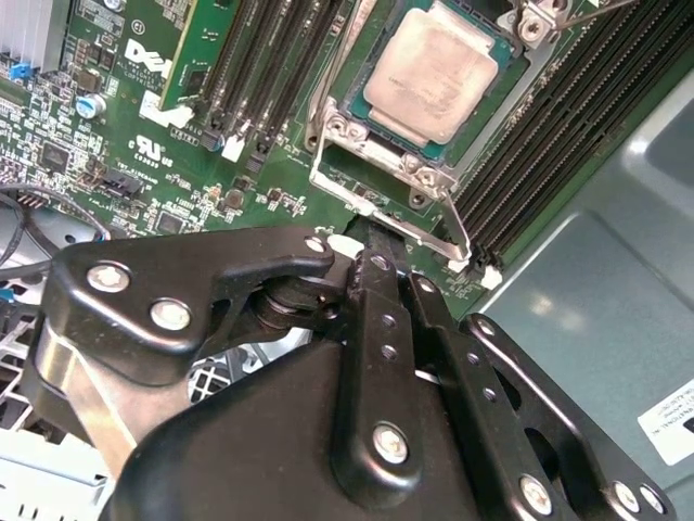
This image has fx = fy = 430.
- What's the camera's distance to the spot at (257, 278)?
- 95 mm
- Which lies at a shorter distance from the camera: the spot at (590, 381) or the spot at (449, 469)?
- the spot at (449, 469)
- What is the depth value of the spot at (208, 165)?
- 199 mm
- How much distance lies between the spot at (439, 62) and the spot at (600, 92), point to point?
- 71 mm
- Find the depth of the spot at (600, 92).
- 177 mm
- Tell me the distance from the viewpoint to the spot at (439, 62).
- 166 mm
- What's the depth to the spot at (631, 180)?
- 178 mm
